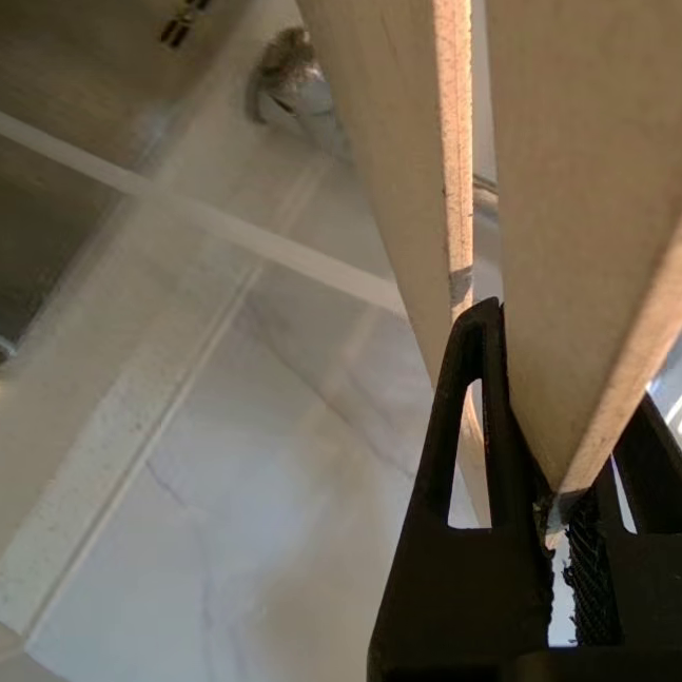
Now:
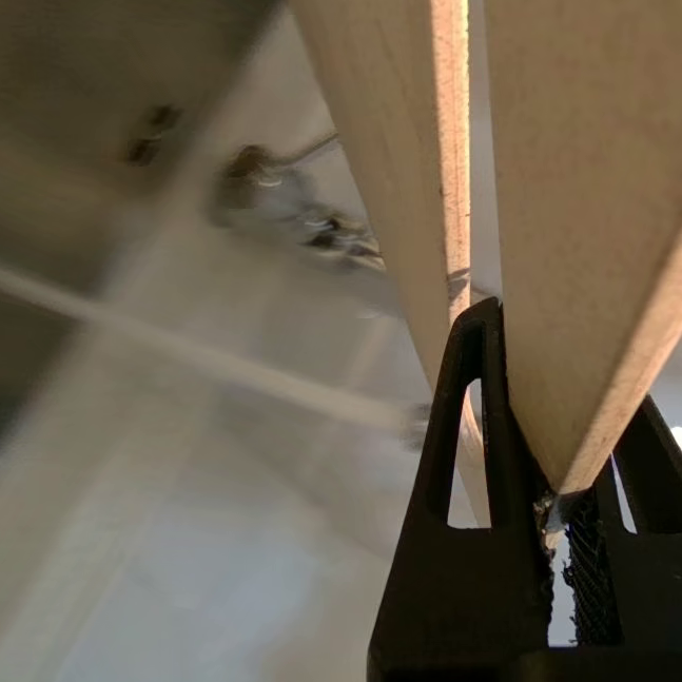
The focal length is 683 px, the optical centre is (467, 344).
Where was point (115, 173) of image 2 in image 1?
[150, 54]
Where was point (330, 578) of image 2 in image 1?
[354, 494]
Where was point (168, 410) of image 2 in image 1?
[194, 313]
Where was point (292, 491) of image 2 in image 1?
[319, 404]
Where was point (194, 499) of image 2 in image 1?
[218, 405]
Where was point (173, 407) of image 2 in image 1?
[200, 310]
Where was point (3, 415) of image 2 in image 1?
[27, 302]
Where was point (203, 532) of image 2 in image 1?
[227, 440]
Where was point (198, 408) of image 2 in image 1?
[226, 313]
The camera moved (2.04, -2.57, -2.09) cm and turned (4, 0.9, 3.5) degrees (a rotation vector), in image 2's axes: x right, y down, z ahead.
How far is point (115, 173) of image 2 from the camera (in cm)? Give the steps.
In image 1: (150, 54)
Lens distortion: small
Corrected for the turn = (150, 54) rotated by (-4, -0.9, -3.5) degrees = (130, 126)
Disparity in y = 126 - 173 = -47 px
Pixels from centre = 126 - 344 = -218 px
Depth = (focal length * move down - pixels from centre * move ahead) / disparity = (683 * (-2.57) - (-218) * (-2.09)) / (-47) = (-1755.31 - 455.62) / (-47) = -2210.93 / (-47) = 47.0 cm
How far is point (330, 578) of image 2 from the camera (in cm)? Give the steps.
In image 1: (354, 494)
Lens distortion: small
Corrected for the turn = (354, 494) rotated by (-4, -0.9, -3.5) degrees = (352, 552)
Disparity in y = 552 - 578 = -26 px
Pixels from centre = 552 - 344 = 208 px
Depth = (focal length * move down - pixels from centre * move ahead) / disparity = (683 * (-2.57) - 208 * (-2.09)) / (-26) = (-1755.31 - (-434.72)) / (-26) = -1320.59 / (-26) = 50.8 cm
